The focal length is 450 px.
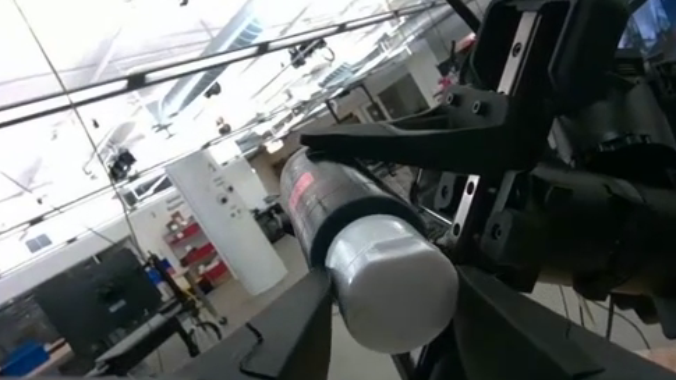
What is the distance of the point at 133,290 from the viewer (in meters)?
2.958

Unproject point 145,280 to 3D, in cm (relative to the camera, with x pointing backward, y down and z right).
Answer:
(-304.8, 61.1, -129.0)

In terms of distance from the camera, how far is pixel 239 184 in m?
5.303

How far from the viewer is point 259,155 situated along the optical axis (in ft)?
17.031

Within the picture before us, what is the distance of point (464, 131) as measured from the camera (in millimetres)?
161

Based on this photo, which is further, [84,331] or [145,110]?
[145,110]

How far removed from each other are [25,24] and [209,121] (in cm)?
216.4

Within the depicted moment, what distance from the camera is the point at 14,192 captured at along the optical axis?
164.20 inches

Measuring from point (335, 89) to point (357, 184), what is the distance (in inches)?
202.03

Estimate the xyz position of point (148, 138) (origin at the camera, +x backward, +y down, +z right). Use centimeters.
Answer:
(-465.4, -52.0, -192.0)

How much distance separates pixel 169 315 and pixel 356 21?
3.496 meters

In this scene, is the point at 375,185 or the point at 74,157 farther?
the point at 74,157

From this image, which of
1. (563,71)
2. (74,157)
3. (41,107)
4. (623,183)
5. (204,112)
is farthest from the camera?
(204,112)

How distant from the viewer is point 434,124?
0.189 m

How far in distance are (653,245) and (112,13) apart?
3.695 metres

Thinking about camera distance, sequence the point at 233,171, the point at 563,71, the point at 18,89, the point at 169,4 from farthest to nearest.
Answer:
the point at 233,171 → the point at 169,4 → the point at 18,89 → the point at 563,71

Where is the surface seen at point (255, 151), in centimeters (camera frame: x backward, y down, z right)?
(-506.1, -42.9, -90.7)

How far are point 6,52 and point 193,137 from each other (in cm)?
204.7

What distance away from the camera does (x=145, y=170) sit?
462.1cm

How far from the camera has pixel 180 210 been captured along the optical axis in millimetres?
4916

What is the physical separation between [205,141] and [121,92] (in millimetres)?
2073

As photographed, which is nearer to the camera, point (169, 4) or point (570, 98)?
point (570, 98)

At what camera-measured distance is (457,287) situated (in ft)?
0.324
